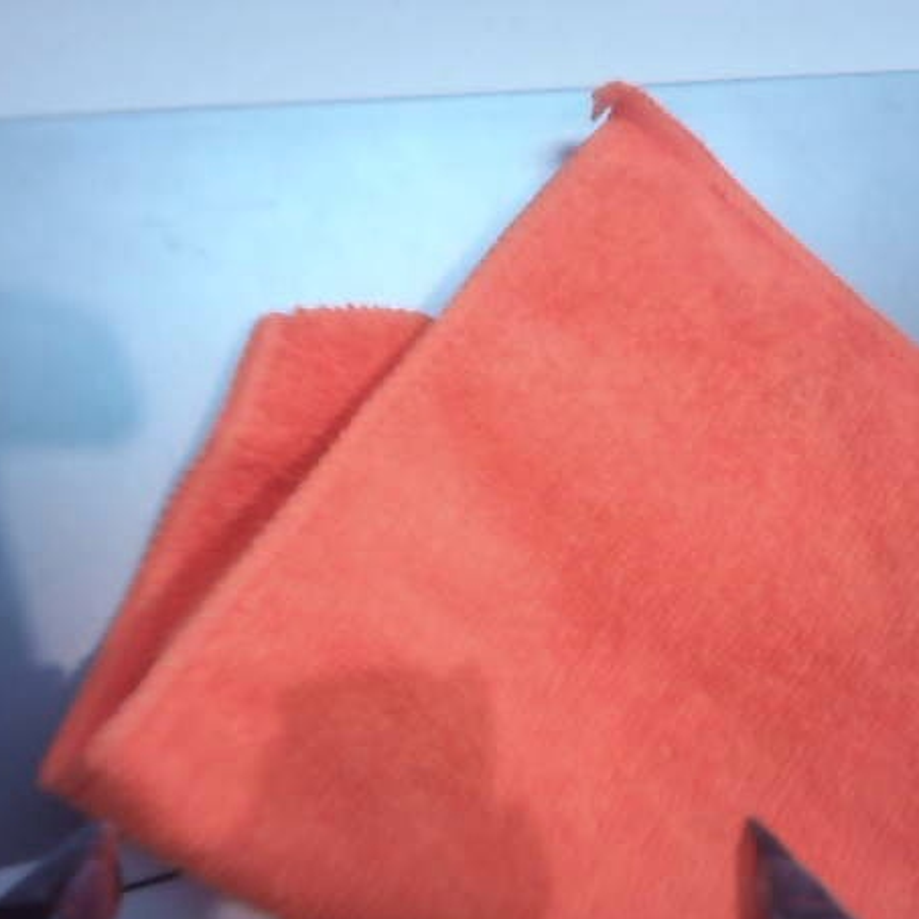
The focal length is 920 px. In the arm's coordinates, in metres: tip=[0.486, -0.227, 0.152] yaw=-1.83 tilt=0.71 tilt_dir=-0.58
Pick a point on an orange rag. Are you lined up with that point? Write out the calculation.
Orange rag: at (652, 562)
Spot straight below the gripper: (362, 777)
Offset right in the picture ≈ 0.054 m
Offset up in the picture ≈ 0.038 m
Picture right, in the arm's axes = (cos(yaw), sin(yaw)) = (cos(-1.83), sin(-1.83)) = (-0.256, -0.967)
Picture up, in the arm's axes = (-sin(yaw), cos(yaw)) = (0.967, -0.256)
Move = offset right × picture right + offset up × picture up = 0.054 × (-0.256, -0.967) + 0.038 × (0.967, -0.256) = (0.023, -0.062) m
New position = tip + move = (0.486, -0.227) + (0.023, -0.062) = (0.509, -0.289) m
Distance to move = √(0.023² + (-0.062)²) = 0.066 m
Lined up (within 0.02 m)? 0.066 ≥ 0.02, so no
